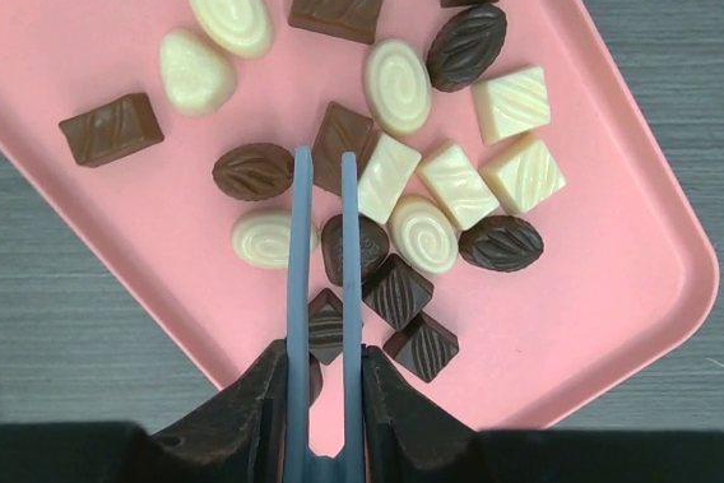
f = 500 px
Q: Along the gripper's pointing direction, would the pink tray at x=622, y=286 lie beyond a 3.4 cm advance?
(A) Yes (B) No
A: (A)
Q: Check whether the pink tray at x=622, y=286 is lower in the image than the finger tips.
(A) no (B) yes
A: (A)
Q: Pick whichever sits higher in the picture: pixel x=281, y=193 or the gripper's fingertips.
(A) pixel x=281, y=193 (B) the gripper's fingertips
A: (A)
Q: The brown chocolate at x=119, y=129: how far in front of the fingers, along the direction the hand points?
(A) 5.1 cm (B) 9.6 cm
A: (B)
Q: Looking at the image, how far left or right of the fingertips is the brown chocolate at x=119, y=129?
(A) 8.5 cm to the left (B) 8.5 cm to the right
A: (A)
